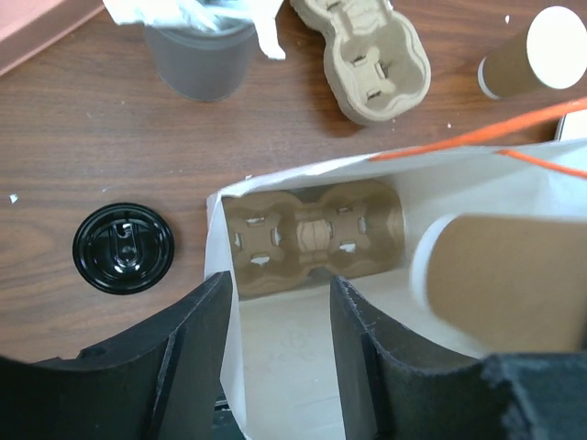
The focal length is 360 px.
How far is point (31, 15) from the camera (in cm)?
31.6
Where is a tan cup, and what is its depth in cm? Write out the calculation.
Pixel: (545, 57)
Opposite edges: (515, 35), (559, 89)
Size in pixels = sqrt((559 - 515)^2 + (89 - 35)^2) = 70 px
Real size: about 7.8 cm
Depth = focal length * real size / size in pixels = 360 * 7.8 / 70 = 40.1 cm
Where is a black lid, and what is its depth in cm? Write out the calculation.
Pixel: (123, 243)
Opposite edges: (89, 283), (158, 214)
Size in pixels = sqrt((158 - 89)^2 + (283 - 214)^2) = 98 px
Real size: about 8.8 cm
Depth = focal length * real size / size in pixels = 360 * 8.8 / 98 = 32.3 cm
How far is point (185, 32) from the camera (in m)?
0.24
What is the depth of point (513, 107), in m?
0.50
